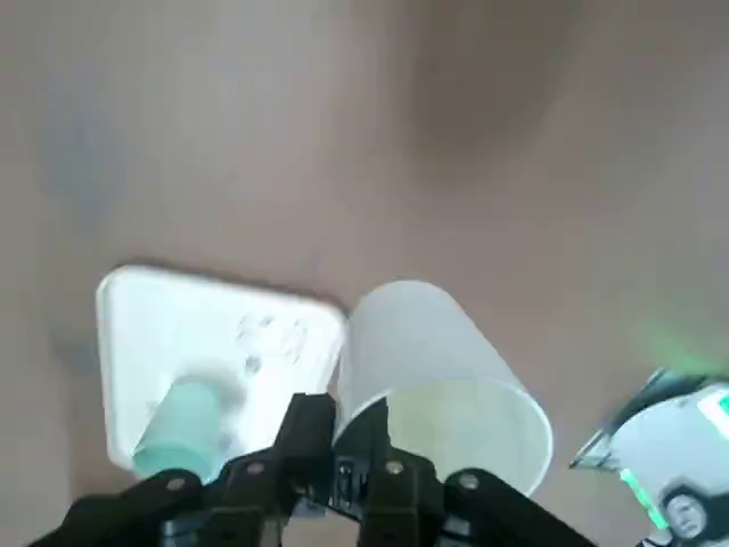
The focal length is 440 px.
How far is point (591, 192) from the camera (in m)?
0.36
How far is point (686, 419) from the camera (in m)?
0.49
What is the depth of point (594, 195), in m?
0.36
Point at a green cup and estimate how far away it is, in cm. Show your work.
Position in the image: (180, 439)
Opposite edges: (146, 427), (220, 431)
Span in the image = sqrt((220 - 146)^2 + (431 - 427)^2) = 74 px
Physical span ≈ 6.8 cm
Depth = focal length * physical span / span in the image = 440 * 6.8 / 74 = 40.4 cm
